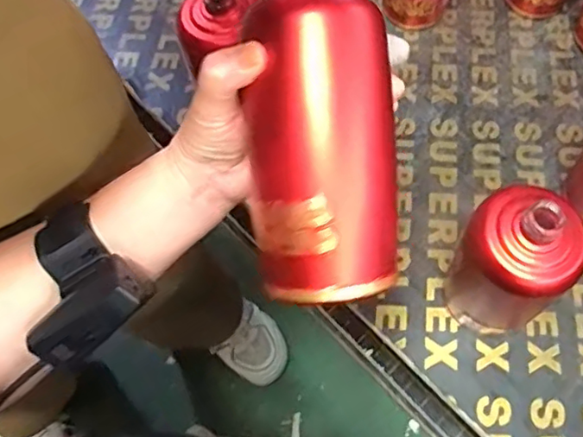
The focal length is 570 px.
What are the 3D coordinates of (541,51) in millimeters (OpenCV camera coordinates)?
(295, -196, 625)

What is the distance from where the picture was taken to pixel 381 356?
716mm

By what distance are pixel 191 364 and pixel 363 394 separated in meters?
0.29

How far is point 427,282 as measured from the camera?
0.53 m

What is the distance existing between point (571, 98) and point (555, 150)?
0.07 metres

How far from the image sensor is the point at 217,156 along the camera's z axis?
1.135 feet

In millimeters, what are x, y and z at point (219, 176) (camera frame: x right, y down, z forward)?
(-43, -27, 362)

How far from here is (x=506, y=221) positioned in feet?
1.24

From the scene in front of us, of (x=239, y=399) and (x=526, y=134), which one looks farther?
(x=239, y=399)

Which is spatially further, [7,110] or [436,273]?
[436,273]

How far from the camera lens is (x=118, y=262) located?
0.35m

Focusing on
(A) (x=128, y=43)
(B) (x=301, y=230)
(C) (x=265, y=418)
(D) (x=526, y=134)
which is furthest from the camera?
(C) (x=265, y=418)

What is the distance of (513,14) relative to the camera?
647 millimetres

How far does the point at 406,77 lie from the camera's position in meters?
0.62

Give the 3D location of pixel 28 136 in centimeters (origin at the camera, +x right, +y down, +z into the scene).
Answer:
(-15.0, -4.9, 34.5)

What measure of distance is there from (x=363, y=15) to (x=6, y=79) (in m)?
0.20

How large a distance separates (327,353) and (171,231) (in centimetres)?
69.3

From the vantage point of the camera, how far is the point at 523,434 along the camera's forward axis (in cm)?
48.0

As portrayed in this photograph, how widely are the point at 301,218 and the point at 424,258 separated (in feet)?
0.92

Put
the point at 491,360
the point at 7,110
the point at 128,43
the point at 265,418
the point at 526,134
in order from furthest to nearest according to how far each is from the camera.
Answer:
the point at 265,418
the point at 128,43
the point at 526,134
the point at 491,360
the point at 7,110

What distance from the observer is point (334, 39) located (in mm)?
298

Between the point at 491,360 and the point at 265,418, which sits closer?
the point at 491,360

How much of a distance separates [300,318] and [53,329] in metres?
0.72
